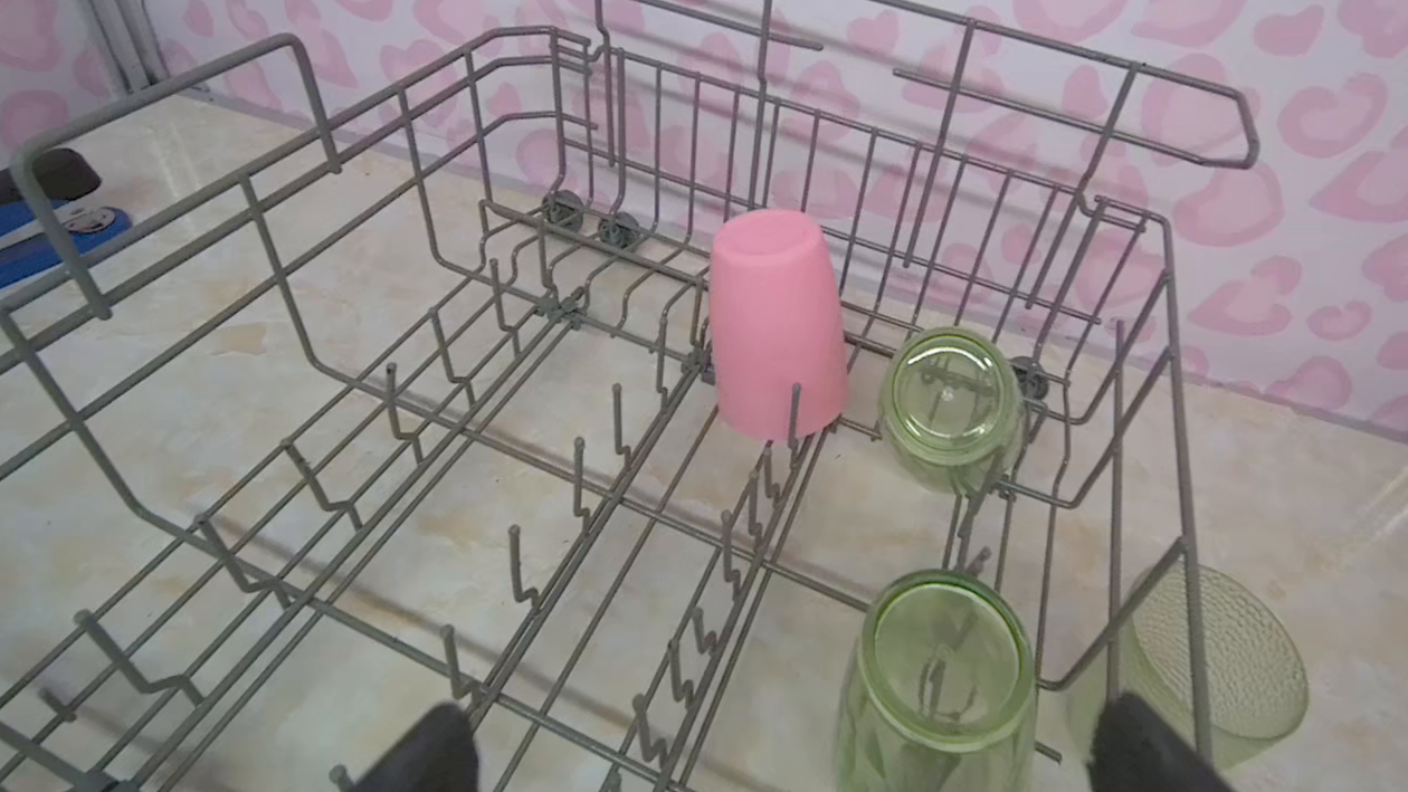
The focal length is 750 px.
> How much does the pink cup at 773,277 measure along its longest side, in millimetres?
approximately 117 mm
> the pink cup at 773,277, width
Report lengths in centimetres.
approximately 7.0 cm
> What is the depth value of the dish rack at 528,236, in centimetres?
approximately 61.0 cm
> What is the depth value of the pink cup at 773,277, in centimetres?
approximately 37.7 cm
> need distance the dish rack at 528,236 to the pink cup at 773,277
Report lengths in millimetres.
approximately 312 mm
